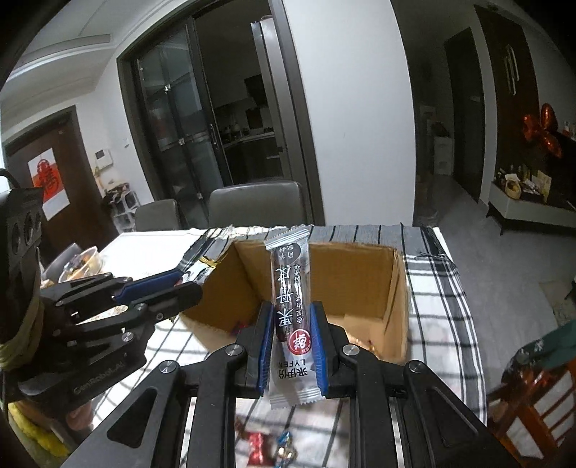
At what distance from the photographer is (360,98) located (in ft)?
3.096

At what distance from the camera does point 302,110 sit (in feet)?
3.536

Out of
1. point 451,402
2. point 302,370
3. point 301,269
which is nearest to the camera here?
point 451,402

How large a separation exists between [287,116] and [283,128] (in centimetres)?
14.1

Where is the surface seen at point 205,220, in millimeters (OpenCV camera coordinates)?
(-790, -258, 1938)

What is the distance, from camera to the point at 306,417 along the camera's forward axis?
0.748 feet

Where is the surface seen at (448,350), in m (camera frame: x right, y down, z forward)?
(0.238, 0.156, 0.247)

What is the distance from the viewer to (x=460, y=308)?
29.8cm

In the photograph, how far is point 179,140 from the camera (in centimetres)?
148.8

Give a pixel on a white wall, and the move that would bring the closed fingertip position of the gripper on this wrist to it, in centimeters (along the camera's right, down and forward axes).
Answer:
(353, 119), offset (33.7, -73.7, 90.1)

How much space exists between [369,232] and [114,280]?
53.9 cm

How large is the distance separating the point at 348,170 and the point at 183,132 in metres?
1.299

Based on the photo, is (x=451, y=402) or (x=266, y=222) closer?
(x=451, y=402)

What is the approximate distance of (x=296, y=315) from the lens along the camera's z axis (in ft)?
0.375

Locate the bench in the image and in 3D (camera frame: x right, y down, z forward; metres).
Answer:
[442, 306], at (0.268, 0.103, 0.315)

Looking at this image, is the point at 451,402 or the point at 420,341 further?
the point at 420,341

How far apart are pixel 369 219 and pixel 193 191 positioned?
145.9 cm

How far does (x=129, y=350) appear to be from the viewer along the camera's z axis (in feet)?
0.242

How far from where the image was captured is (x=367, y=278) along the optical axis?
0.281m
